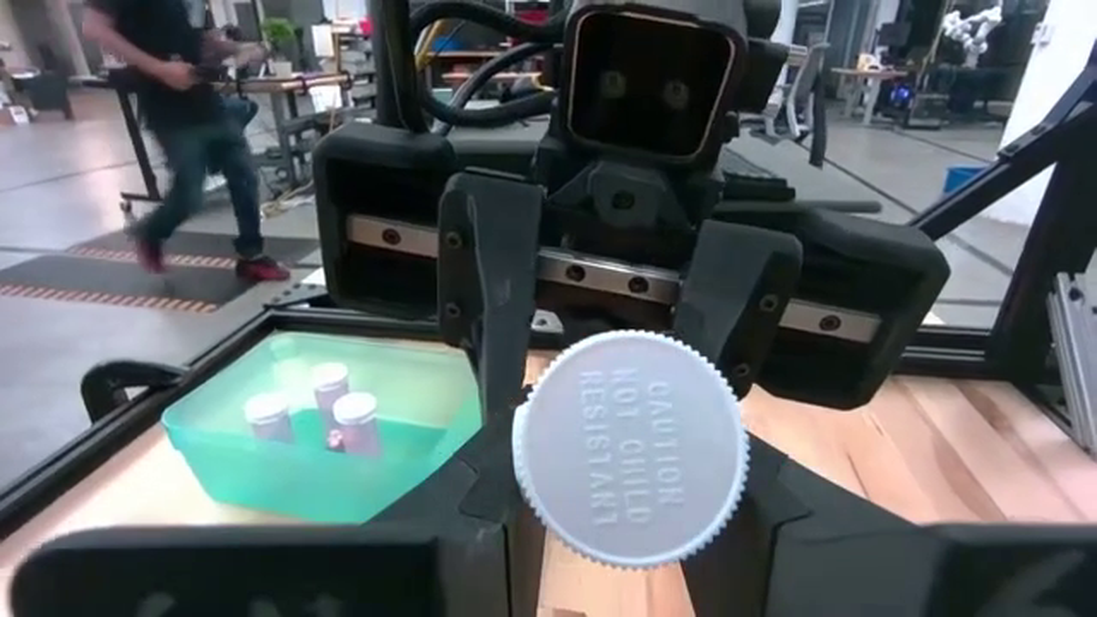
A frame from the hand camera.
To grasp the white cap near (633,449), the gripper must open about 2.6 cm.
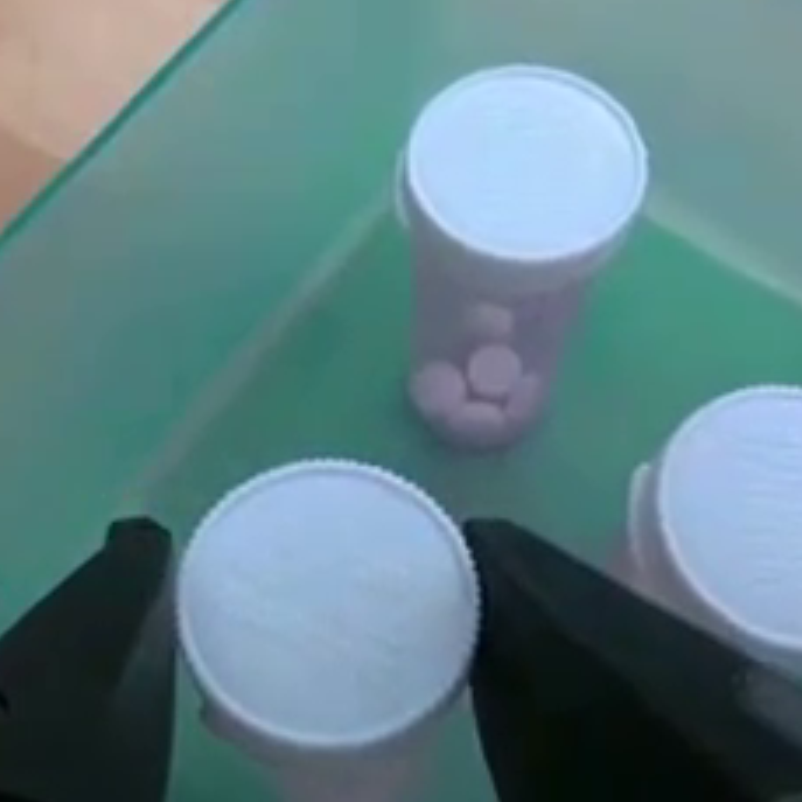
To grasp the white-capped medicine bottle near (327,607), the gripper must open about 2.6 cm.
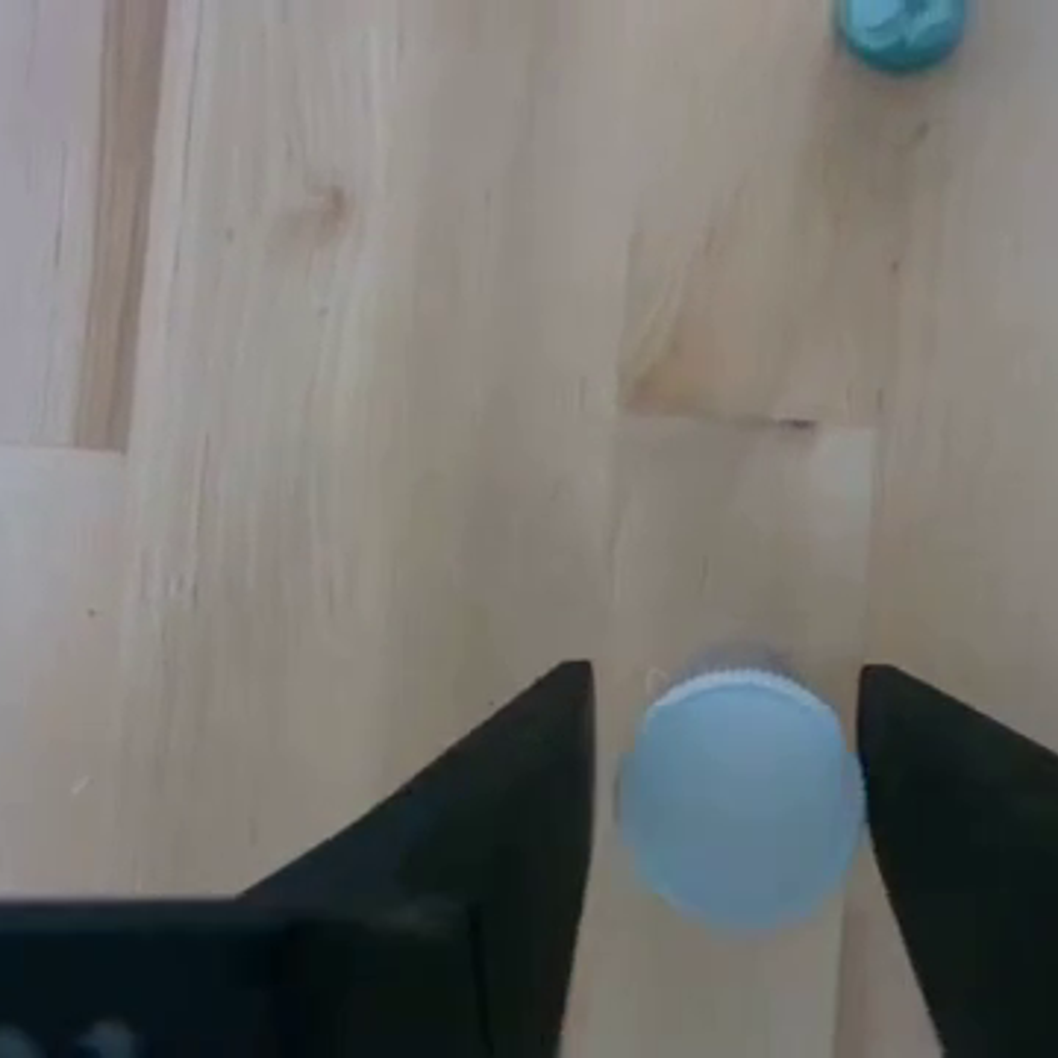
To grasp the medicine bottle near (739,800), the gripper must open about 2.7 cm.
